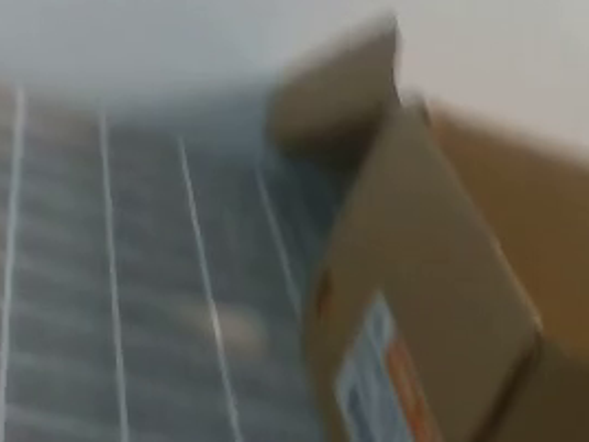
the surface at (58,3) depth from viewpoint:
771 millimeters.
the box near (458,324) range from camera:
484 millimeters.
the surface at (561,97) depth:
829 millimeters.
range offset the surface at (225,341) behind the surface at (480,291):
128 millimeters.
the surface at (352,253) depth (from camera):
610 millimeters.
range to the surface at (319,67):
780 millimeters.
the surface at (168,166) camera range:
769 millimeters.
